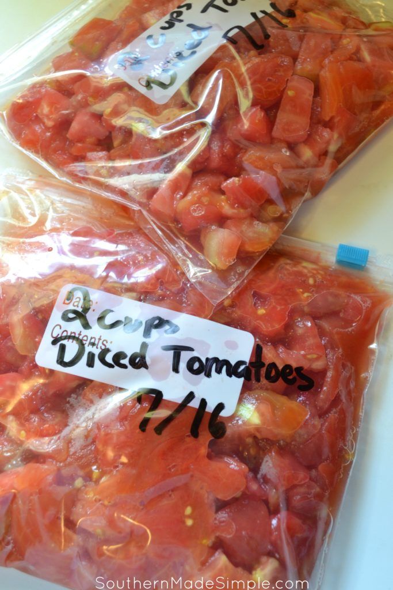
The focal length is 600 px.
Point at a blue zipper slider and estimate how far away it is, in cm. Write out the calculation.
Location: (351, 256)
Endpoints: (337, 252), (367, 260)
Apparent size = √((367 − 337)² + (260 − 252)²) = 31 px
True size ≈ 1.4 cm
Distance from the camera = focal length × true size ÷ apparent size = 600 × 1.4 ÷ 31 = 27.1 cm
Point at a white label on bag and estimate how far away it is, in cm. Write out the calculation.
Location: (145, 348)
Endpoints: (48, 325), (240, 371)
Apparent size = √((240 − 48)² + (371 − 325)²) = 197 px
True size ≈ 8.0 cm
Distance from the camera = focal length × true size ÷ apparent size = 600 × 8.0 ÷ 197 = 24.4 cm
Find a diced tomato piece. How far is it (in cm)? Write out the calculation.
Location: (269, 416)
Endpoints: (236, 413), (306, 417)
Apparent size = √((306 − 236)² + (417 − 413)²) = 70 px
True size ≈ 2.8 cm
Distance from the camera = focal length × true size ÷ apparent size = 600 × 2.8 ÷ 70 = 24.0 cm
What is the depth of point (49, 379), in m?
0.243
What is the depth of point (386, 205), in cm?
29.4
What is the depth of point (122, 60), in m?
0.276
